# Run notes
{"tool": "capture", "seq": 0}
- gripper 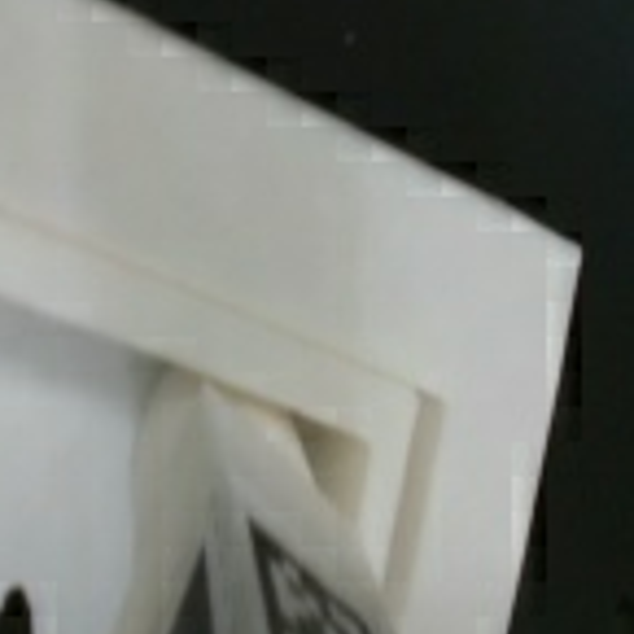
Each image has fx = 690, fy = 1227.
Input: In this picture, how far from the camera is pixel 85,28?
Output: about 9.7 cm
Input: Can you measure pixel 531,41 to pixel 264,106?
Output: about 6.8 cm
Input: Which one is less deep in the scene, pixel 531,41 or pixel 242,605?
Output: pixel 242,605
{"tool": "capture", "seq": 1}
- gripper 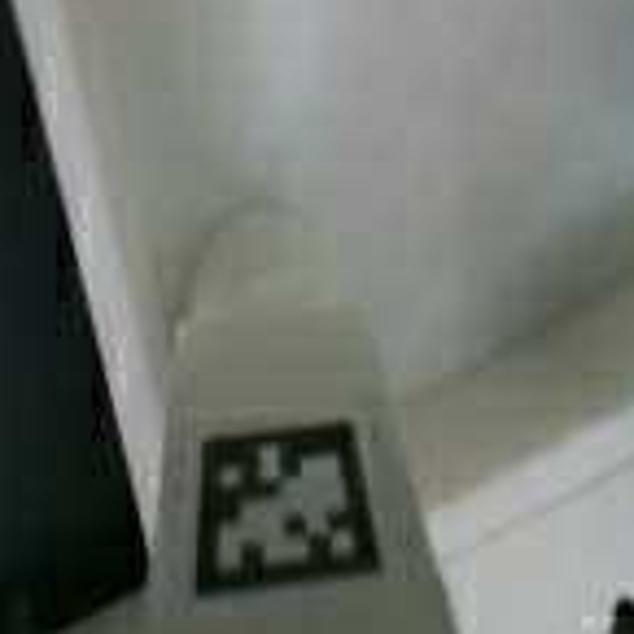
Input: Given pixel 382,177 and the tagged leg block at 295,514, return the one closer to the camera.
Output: the tagged leg block at 295,514
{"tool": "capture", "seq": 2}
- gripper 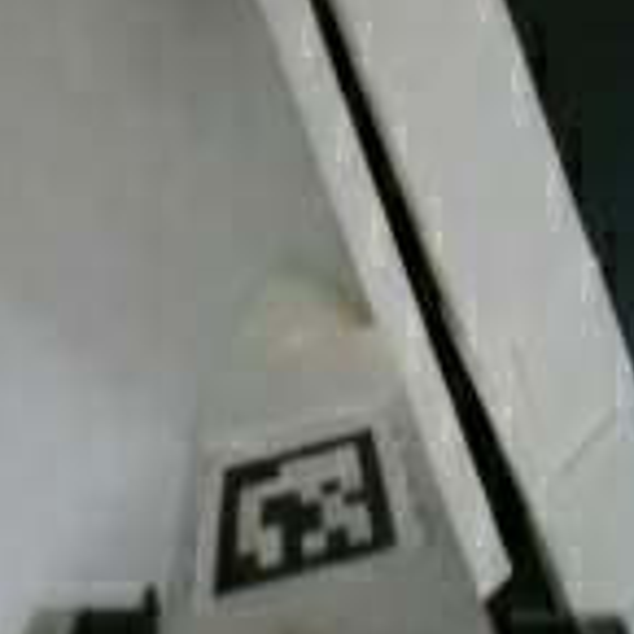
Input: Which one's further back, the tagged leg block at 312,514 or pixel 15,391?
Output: pixel 15,391
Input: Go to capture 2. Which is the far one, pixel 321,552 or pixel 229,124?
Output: pixel 229,124
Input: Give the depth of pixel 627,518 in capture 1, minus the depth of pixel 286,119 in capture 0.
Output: 3.4 cm
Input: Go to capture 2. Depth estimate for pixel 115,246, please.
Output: about 13.7 cm
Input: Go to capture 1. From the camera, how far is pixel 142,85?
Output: about 13.7 cm
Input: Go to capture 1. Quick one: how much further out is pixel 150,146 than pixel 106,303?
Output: about 2.3 cm
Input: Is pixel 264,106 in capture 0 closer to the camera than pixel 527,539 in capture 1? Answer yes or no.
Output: yes
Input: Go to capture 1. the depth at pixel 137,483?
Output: about 12.3 cm
